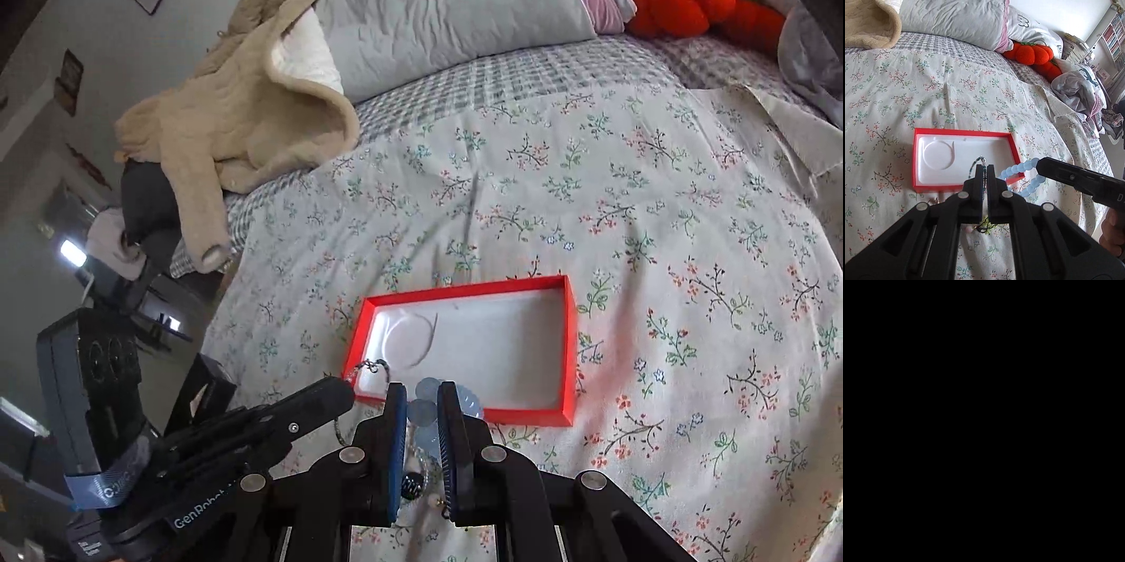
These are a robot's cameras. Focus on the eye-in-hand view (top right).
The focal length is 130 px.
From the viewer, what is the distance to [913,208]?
0.210 feet

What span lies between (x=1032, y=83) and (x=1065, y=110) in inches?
8.34

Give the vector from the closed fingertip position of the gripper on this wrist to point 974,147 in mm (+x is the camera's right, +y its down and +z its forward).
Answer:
(-16, -17, 101)

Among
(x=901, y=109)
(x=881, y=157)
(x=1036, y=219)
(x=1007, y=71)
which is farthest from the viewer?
(x=1007, y=71)

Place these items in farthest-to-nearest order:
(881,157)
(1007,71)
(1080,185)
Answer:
(1007,71) → (881,157) → (1080,185)

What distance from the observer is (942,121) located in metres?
0.270

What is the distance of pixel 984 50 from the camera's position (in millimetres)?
599

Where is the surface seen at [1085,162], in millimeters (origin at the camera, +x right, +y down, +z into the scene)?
(388, 92, 402)

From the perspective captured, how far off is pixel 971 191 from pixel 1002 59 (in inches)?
30.36

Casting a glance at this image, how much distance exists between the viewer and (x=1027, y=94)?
51.3 cm

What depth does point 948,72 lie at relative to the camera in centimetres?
35.8

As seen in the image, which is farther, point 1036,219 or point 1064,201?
point 1064,201

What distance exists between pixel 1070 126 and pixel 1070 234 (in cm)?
56.9

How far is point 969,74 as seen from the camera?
390 millimetres

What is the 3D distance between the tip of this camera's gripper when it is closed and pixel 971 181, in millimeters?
35

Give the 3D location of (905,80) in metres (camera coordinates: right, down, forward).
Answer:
(-0.225, -0.167, 0.300)

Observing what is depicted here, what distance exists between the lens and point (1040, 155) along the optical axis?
357 mm

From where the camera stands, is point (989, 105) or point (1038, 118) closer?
point (989, 105)

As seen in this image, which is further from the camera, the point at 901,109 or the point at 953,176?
the point at 901,109

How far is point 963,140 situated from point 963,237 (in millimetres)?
170

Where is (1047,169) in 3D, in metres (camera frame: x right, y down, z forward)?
(0.060, 0.029, 0.116)

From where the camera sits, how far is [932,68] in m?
0.332

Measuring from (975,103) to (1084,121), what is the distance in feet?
1.818

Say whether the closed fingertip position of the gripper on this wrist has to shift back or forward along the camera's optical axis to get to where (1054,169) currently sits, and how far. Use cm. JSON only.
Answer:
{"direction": "back", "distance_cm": 2.1}

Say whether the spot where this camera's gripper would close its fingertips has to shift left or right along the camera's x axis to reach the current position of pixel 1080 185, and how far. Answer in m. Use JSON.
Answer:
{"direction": "right", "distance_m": 0.082}

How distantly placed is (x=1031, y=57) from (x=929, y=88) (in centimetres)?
64.7

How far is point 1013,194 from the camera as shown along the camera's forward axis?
0.079 m
